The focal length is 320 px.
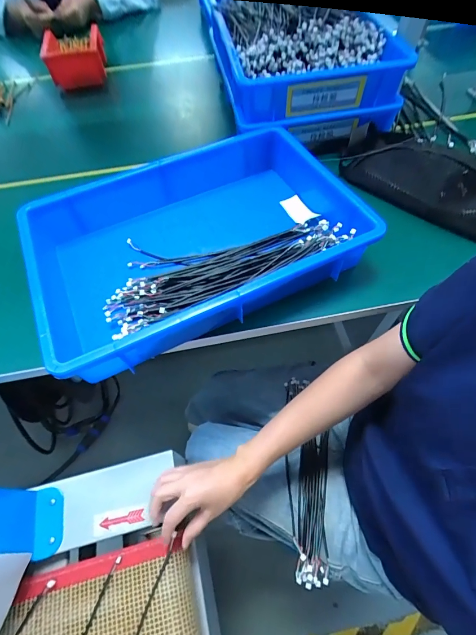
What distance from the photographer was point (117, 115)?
96.2 cm

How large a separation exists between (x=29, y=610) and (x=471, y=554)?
488 mm

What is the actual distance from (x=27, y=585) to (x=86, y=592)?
75mm

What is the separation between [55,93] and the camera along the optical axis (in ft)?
2.930

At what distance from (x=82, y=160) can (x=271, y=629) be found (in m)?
1.440

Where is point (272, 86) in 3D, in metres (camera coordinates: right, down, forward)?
(0.057, -0.384, 0.533)

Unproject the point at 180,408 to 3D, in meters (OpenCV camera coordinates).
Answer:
(-0.195, 0.307, 1.102)

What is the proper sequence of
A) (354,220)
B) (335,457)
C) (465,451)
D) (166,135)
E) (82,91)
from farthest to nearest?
1. (166,135)
2. (82,91)
3. (335,457)
4. (354,220)
5. (465,451)

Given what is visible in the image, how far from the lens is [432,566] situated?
0.954 ft

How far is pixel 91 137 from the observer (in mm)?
986

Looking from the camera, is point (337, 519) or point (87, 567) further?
point (337, 519)

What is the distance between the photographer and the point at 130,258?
0.496 metres

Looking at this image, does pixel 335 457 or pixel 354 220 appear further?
pixel 335 457

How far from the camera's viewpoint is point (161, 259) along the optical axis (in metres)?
0.490

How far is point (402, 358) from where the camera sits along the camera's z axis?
0.371m

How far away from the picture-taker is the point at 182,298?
427 mm

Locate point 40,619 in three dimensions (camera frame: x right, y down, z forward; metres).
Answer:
(-0.236, 0.360, 0.390)

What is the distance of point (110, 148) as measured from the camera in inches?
40.48

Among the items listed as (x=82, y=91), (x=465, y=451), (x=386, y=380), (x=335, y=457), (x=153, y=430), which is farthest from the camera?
(x=153, y=430)

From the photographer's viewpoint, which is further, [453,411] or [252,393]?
[252,393]

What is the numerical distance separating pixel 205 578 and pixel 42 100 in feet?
4.373

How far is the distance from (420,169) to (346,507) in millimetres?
516

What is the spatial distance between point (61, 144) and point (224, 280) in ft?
3.089
